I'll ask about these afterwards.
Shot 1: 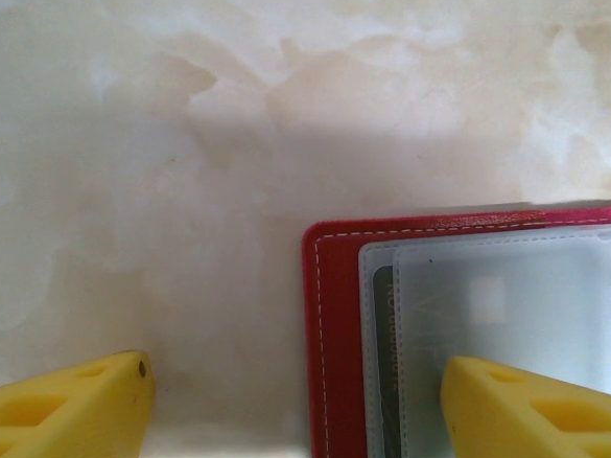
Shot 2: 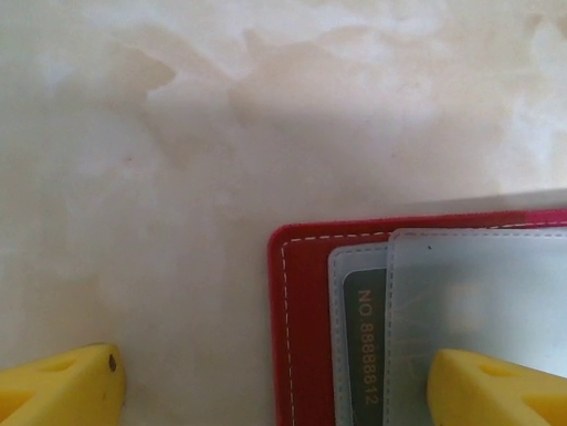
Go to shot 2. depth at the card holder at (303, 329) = 4 in.
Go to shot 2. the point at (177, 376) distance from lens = 4 in.
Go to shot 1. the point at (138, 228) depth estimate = 4 in.
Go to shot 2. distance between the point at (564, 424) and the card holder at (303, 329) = 2 in.
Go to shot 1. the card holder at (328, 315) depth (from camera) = 4 in.
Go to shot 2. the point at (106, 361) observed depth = 3 in.
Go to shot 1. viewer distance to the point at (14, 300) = 4 in.
